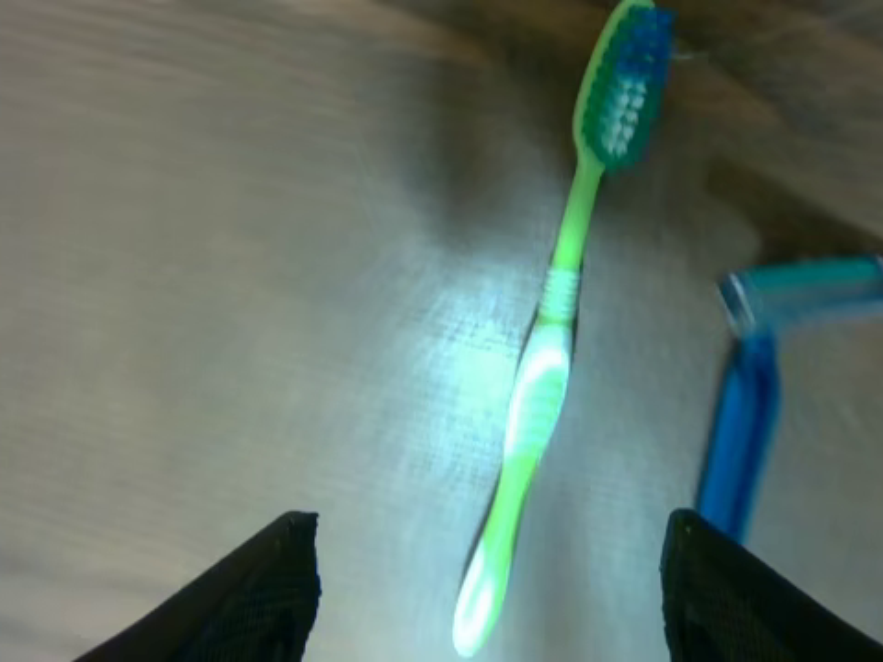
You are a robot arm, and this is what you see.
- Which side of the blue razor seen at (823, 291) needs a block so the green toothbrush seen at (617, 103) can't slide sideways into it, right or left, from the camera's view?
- Left.
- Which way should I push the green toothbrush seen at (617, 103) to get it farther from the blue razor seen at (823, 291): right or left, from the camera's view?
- Left.
